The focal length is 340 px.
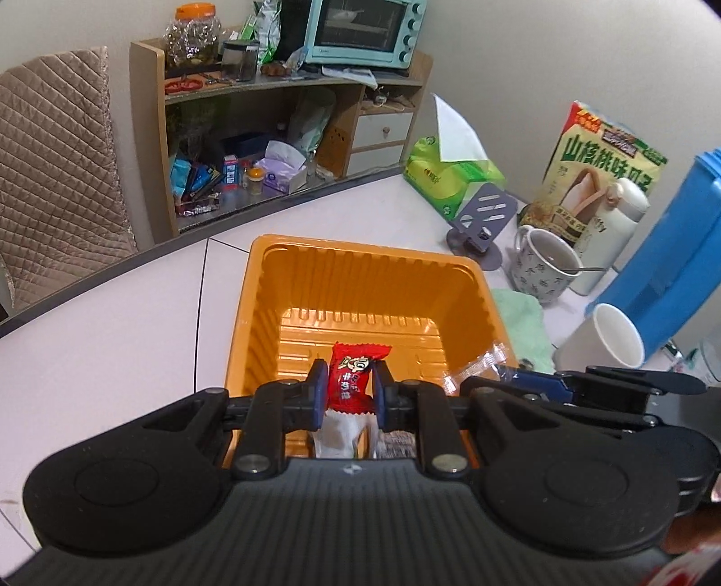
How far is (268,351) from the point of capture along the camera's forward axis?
0.253 metres

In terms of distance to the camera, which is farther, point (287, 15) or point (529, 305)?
point (287, 15)

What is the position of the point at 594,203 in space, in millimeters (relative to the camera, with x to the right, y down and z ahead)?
(379, -126, 414)

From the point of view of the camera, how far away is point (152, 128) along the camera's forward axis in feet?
2.031

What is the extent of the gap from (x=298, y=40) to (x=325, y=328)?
863mm

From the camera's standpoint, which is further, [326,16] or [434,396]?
[326,16]

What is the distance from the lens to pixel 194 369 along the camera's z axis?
0.836ft

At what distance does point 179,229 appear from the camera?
806 mm

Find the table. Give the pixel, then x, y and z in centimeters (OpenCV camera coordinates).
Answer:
[113, 333], at (-22.1, 4.5, 25.3)

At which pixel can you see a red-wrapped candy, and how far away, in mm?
[354,377], 148 mm

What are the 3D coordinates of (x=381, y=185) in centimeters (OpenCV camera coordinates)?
(4.7, -15.6, 51.6)

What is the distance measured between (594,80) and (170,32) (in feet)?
3.730

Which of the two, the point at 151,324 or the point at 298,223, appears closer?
the point at 151,324

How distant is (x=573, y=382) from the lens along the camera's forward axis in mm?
156

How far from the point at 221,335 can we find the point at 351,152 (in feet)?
2.962

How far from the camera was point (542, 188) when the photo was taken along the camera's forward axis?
434mm

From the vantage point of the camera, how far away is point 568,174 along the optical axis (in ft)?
1.331

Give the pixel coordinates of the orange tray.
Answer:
(370, 270)

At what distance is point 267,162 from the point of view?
94.0 centimetres

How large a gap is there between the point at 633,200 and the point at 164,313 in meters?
0.567
